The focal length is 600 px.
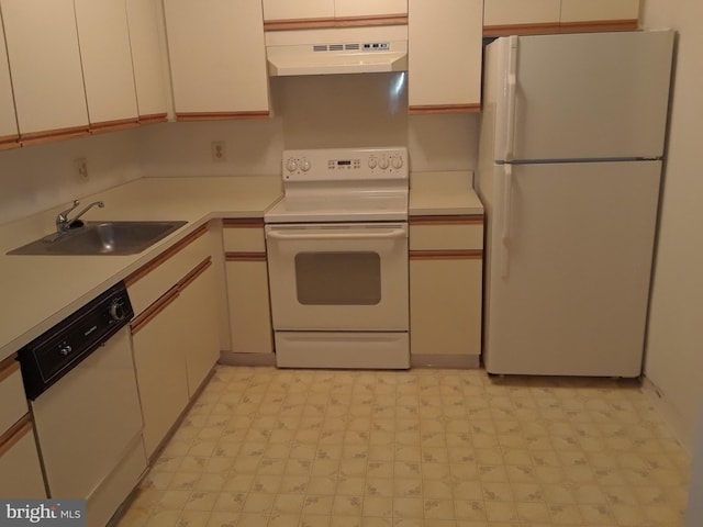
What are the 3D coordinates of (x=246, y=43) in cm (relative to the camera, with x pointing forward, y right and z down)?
(295, -52, -108)

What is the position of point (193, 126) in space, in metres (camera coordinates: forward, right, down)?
(3.46, -0.91, -0.79)

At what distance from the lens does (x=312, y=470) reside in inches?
91.7

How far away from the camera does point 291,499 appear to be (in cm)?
217

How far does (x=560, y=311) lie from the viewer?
2770mm

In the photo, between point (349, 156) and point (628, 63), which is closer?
point (628, 63)

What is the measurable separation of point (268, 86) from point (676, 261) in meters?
2.04

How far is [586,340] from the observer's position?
281 centimetres

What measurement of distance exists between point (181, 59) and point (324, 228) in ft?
3.70

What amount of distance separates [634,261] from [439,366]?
106 cm

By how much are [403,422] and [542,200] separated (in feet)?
3.76

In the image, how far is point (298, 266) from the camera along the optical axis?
3008 mm

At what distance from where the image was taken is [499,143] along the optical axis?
2586 mm

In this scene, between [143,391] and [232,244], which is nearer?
[143,391]

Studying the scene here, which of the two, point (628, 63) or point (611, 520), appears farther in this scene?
point (628, 63)

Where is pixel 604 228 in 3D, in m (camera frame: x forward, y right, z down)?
(2.64, 1.11, -0.15)

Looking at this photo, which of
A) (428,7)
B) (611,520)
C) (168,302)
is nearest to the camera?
(611,520)

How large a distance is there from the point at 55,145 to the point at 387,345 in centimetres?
181

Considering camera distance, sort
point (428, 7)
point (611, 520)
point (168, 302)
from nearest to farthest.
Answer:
1. point (611, 520)
2. point (168, 302)
3. point (428, 7)

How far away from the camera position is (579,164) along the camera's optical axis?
8.43 feet

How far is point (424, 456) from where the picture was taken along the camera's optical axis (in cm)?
240

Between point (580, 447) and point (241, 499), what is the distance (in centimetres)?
135

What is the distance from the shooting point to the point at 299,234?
2.90 meters
